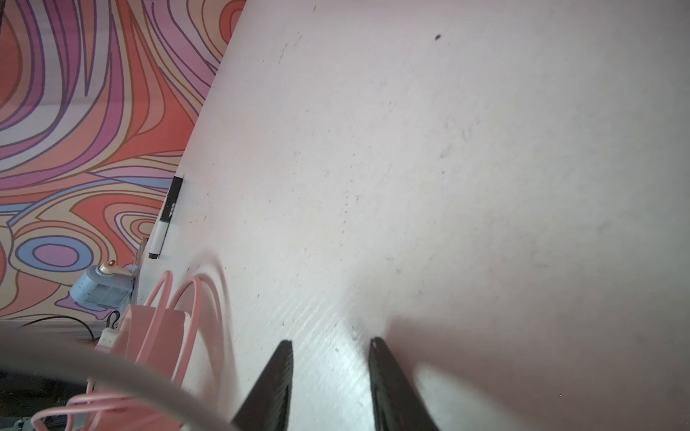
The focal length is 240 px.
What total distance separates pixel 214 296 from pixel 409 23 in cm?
24.4

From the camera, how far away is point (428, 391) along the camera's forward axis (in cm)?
8.2

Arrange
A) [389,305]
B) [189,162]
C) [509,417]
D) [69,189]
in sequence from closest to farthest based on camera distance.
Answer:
[509,417]
[389,305]
[189,162]
[69,189]

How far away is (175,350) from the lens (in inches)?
8.12

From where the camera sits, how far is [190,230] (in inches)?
13.16

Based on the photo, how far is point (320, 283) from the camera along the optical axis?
0.13m

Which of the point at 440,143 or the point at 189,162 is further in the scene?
the point at 189,162

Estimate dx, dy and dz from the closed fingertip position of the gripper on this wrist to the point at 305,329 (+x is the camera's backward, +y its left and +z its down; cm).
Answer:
(-3.7, 1.3, 0.8)

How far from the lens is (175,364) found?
19.5cm

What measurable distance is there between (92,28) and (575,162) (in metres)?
0.69

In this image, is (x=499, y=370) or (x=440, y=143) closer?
(x=499, y=370)

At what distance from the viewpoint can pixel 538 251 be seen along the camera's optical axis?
0.233ft

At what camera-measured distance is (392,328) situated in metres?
0.10

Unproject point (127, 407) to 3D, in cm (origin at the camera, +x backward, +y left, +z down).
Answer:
(-15.1, 12.7, 11.3)

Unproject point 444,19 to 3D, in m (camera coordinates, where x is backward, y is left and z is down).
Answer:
(-0.117, -0.055, -0.089)

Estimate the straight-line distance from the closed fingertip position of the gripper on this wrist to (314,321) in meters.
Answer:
0.04

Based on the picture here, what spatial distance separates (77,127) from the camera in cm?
48.4

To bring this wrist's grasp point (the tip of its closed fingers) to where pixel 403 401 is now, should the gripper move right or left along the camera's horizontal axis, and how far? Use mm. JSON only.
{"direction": "right", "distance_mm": 21}

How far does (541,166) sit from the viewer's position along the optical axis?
76 millimetres

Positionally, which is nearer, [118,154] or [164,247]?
[164,247]

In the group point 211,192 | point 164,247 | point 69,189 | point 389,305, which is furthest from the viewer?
point 69,189

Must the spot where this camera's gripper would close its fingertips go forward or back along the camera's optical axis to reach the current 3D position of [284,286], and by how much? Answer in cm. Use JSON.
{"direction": "forward", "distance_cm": 5.9}

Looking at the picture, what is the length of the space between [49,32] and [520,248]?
2.326 feet

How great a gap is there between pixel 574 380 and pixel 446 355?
0.03 meters

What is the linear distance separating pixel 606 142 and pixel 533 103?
0.02 m

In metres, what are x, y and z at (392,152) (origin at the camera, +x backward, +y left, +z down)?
(-0.119, -0.030, -0.029)

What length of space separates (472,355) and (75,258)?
32.92 inches
